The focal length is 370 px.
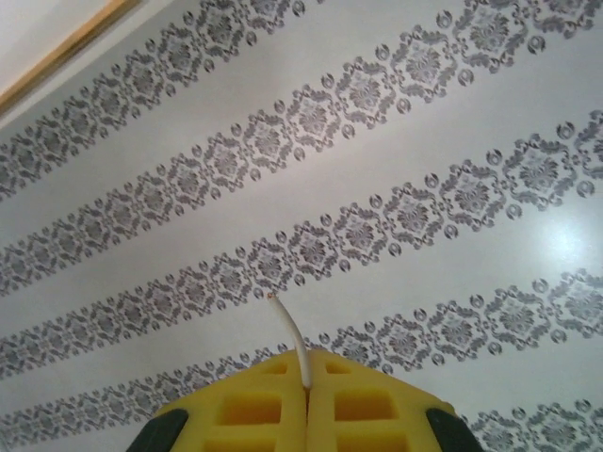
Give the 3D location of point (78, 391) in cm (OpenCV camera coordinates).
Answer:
(-37.3, 27.0, 61.3)

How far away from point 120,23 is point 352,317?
447 mm

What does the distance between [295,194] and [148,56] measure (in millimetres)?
243

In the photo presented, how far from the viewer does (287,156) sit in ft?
1.355

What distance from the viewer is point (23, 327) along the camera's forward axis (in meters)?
0.619

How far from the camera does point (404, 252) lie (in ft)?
1.297

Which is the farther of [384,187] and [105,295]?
[105,295]

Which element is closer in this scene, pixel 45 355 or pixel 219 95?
pixel 219 95

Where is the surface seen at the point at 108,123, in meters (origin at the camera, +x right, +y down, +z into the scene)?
(-0.251, -0.138, 0.479)

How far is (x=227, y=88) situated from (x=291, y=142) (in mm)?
97

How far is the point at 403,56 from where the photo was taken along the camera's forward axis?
35.2 centimetres

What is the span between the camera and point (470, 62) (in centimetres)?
33.6

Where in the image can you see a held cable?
(299,341)

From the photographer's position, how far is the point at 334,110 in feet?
1.265

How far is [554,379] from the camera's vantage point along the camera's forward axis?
37.5cm

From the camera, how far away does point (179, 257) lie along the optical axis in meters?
0.491

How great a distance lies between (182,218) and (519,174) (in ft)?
1.256

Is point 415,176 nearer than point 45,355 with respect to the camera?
Yes
